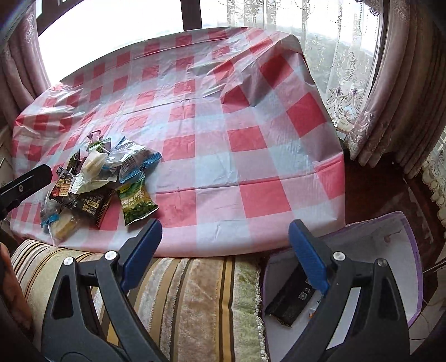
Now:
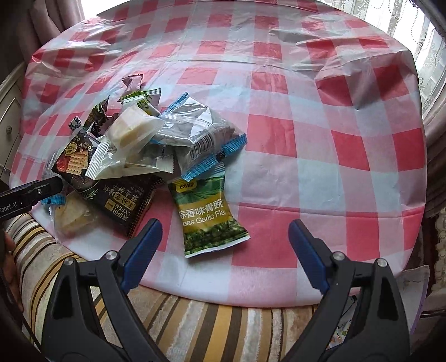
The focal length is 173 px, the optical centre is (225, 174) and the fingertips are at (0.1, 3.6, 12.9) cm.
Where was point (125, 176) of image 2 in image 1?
[92, 190]
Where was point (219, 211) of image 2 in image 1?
[139, 196]
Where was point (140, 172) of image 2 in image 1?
[99, 185]
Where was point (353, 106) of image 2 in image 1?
[250, 105]
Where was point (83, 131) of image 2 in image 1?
[66, 171]
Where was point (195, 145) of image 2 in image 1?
[123, 163]
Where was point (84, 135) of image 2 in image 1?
[67, 173]
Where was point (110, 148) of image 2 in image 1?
[82, 176]
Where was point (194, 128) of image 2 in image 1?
[125, 155]
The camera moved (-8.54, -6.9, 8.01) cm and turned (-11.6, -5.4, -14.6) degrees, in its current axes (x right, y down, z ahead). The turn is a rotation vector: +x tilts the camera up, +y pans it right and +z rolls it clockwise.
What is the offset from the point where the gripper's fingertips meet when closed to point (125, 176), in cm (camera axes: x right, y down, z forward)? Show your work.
Match in image 1: (92, 190)
Lens distortion: too large to triangulate
Depth ≈ 13.9 cm
Right of the camera ≈ -9.1 cm
Down from the camera ≈ 0.3 cm
From the fingertips = (right, down, depth) − fingertips = (-9.1, 0.3, 13.9) − (0.1, 3.6, 12.9) = (-9.2, -3.3, 1.0) cm
Between the fingers? no
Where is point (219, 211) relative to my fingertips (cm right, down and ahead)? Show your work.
Match in image 1: (139, 196)
Lens distortion: small
Corrected for the turn = (139, 196) rotated by (11.6, 5.4, 14.6) degrees = (160, 141)
Parallax in y = 141 − 211 = -70 px
Pixels from centre = 141 − 174 = -33 px
Depth = (focal length × move down − pixels from centre × move ahead) ÷ parallax = (173 × (-6.9) − (-33) × 8.01) ÷ (-70) = (-1193.7 − (-264.33)) ÷ (-70) = -929.37 ÷ (-70) = 13.3 cm
Right of the camera = (x − centre x) × depth ÷ focal length = (219 − 225) × 13.3 ÷ 173 = -0.5 cm
Down from the camera = (y − centre y) × depth ÷ focal length = (211 − 174) × 13.3 ÷ 173 = 2.8 cm
From the fingertips = (right, down, depth) − fingertips = (-0.5, 2.8, 13.3) − (0.1, 3.6, 12.9) = (-0.6, -0.8, 0.4) cm
Between the fingers? yes
